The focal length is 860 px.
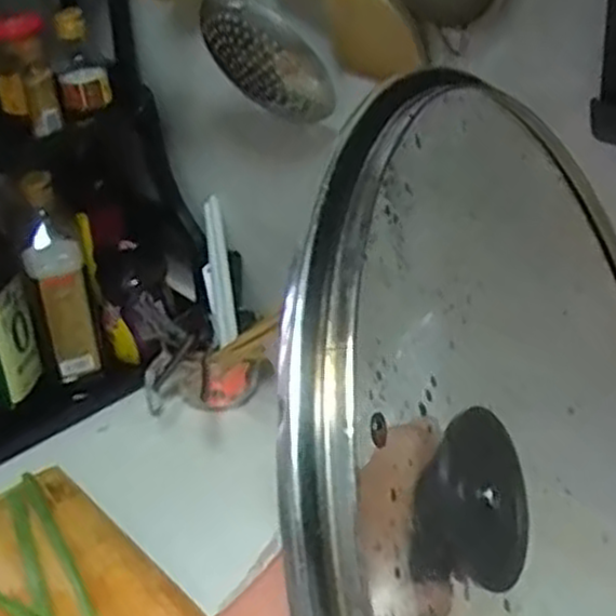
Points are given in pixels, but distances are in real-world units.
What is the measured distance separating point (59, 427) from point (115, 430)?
0.063 metres

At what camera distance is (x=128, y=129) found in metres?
0.964

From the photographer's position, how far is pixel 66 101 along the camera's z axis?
2.970ft

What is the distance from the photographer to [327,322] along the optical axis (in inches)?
8.71

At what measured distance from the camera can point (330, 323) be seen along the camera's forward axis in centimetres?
22.1

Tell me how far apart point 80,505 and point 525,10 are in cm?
57.9

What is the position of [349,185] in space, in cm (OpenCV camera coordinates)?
(1.2, -3.6, 25.0)

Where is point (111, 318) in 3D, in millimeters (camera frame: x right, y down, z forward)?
(-236, 12, 1021)

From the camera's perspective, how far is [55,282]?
3.015 feet

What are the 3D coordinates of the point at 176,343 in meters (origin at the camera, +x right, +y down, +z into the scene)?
(-0.151, 0.040, 0.978)

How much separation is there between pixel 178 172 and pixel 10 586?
0.474 meters

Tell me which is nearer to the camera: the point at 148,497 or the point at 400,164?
the point at 400,164

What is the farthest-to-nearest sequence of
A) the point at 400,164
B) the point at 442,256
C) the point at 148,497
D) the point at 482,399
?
the point at 148,497, the point at 482,399, the point at 442,256, the point at 400,164

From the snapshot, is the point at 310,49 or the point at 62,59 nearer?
the point at 310,49

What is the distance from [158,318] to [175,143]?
204 millimetres

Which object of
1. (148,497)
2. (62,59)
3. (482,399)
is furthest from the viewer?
(148,497)

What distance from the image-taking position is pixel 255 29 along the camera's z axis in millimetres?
724

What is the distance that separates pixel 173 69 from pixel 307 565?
2.748ft

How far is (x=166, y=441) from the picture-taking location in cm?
101.3

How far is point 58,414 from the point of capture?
95.1 cm

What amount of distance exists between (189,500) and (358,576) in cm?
87.8

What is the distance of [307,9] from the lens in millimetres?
750

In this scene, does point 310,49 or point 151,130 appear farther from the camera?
point 151,130
